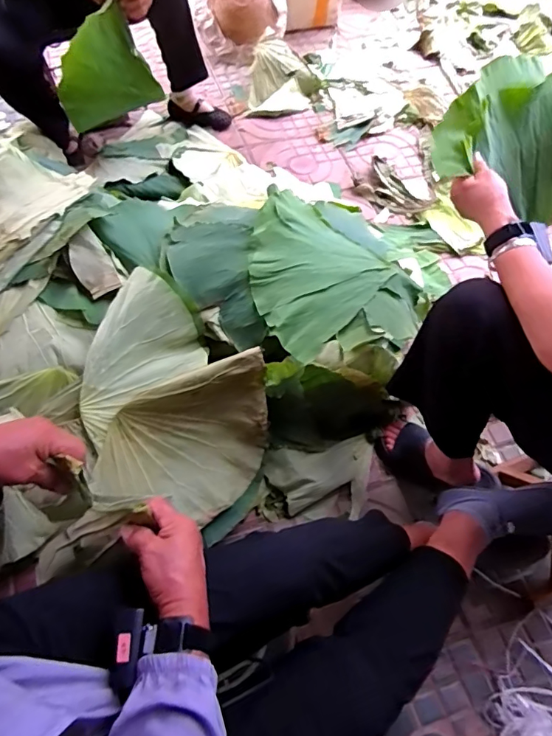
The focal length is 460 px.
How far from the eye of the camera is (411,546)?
0.80m

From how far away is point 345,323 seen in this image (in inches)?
36.38

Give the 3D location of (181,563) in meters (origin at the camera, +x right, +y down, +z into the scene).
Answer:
(-0.101, 0.209, 0.489)

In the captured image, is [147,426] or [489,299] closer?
[489,299]

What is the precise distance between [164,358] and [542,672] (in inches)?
36.58

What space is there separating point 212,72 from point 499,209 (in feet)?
4.97

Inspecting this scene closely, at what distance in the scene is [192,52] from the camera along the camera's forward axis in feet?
4.84

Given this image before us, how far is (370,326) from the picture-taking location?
0.91 m

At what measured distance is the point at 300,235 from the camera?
39.34 inches

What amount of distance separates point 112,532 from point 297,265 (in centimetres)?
63.2

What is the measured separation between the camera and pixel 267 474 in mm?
978

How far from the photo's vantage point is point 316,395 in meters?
0.94

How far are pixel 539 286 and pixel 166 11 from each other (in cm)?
141.4

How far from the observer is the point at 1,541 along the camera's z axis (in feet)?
2.79

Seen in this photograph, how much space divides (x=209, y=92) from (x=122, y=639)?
1.82 meters

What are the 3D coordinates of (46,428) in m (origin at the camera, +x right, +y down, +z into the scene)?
(-0.264, 0.070, 0.521)

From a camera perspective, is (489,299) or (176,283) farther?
(176,283)

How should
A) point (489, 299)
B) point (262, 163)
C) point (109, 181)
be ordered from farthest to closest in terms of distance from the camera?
point (262, 163), point (109, 181), point (489, 299)

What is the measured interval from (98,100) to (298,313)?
87.8 centimetres

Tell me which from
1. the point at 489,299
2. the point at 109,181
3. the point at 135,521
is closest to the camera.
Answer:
the point at 135,521

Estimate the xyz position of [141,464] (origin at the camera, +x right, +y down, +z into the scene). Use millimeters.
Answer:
(-268, 192, 908)

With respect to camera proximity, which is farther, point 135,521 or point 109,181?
point 109,181

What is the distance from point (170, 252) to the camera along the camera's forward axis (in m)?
1.02
